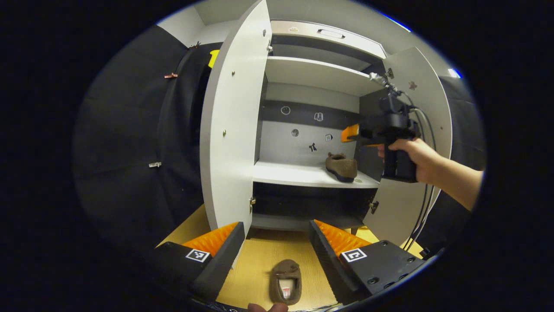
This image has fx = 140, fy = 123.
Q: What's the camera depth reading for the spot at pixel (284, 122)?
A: 0.656 m.
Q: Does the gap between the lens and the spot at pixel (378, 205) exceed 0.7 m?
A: No.
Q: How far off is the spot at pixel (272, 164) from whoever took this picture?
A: 0.611 m.
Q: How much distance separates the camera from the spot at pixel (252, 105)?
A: 0.306 m.
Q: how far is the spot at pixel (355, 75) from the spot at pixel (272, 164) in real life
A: 0.550 m.
